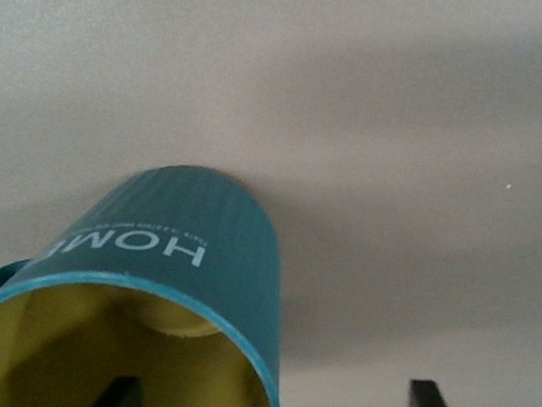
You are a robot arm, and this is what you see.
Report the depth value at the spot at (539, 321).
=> 0.228 m
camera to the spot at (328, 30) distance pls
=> 0.191 m
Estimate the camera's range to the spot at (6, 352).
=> 0.161 m
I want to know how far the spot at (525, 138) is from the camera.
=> 0.200 m
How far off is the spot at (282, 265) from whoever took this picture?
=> 0.224 m
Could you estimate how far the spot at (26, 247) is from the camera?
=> 0.226 m
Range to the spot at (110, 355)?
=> 0.212 m
